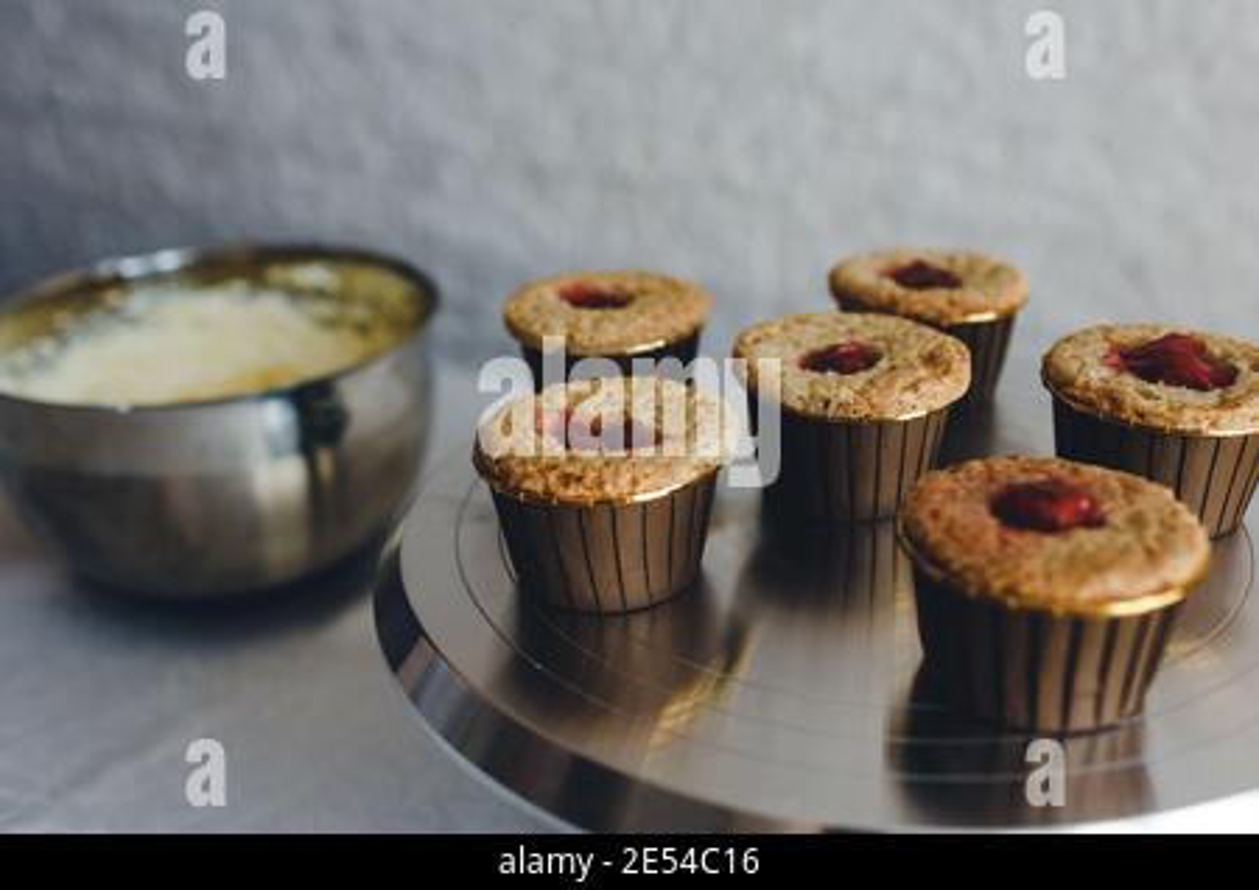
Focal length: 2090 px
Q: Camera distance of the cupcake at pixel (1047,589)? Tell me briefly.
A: 47.1 cm.
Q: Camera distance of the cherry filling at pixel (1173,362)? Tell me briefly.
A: 55.7 cm.
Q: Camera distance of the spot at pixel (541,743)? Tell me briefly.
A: 48.3 cm.
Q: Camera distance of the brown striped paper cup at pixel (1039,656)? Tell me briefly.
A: 47.6 cm.
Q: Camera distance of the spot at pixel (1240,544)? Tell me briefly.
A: 55.2 cm.
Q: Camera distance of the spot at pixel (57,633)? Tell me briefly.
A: 72.4 cm.
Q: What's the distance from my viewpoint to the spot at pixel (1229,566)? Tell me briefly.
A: I'd say 54.0 cm.
